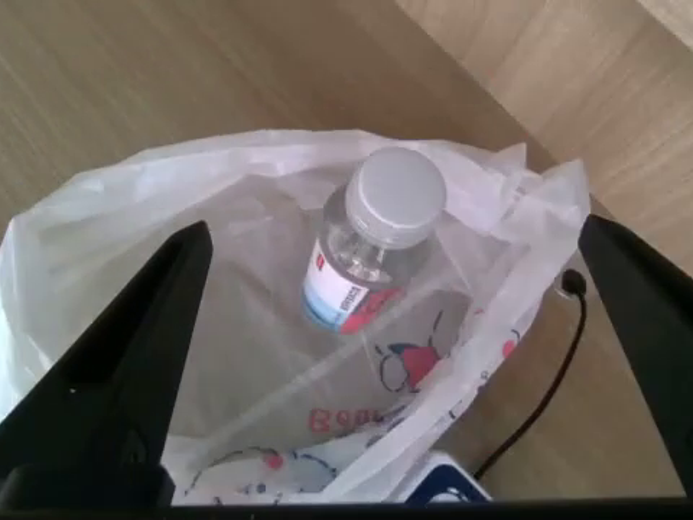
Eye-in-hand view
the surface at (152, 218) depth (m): 0.289
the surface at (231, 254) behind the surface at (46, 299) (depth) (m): 0.047
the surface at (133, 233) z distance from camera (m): 0.288
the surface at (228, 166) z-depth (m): 0.284
